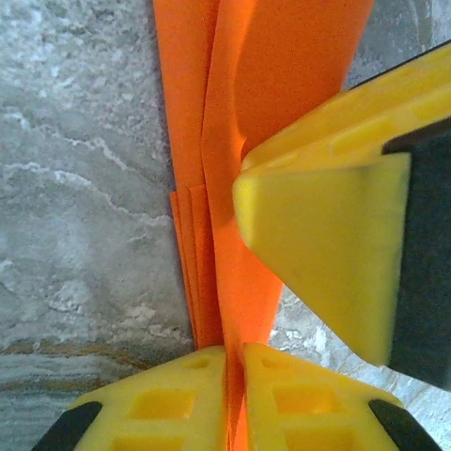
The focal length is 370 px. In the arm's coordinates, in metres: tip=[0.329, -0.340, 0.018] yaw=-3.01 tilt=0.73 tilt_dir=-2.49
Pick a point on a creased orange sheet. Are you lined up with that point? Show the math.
Creased orange sheet: pixel (277, 56)
Going straight down, the gripper lands at: (225, 360)
Gap right in the image: about 0.010 m
Gap up in the image: about 0.075 m
Image right, in the arm's axes = (cos(yaw), sin(yaw)) = (cos(-3.01), sin(-3.01)) = (-0.991, -0.131)
Image up, in the arm's axes = (-sin(yaw), cos(yaw)) = (0.131, -0.991)
Move = gap right * image right + gap up * image up = 0.010 * (-0.991, -0.131) + 0.075 * (0.131, -0.991) = (0.000, -0.076) m
New position = tip + move = (0.329, -0.340) + (0.000, -0.076) = (0.329, -0.416) m
Length of the move = sqrt(0.000^2 + (-0.076)^2) = 0.076 m
Lined up (within 0.02 m)? 0.076 >= 0.02, so no
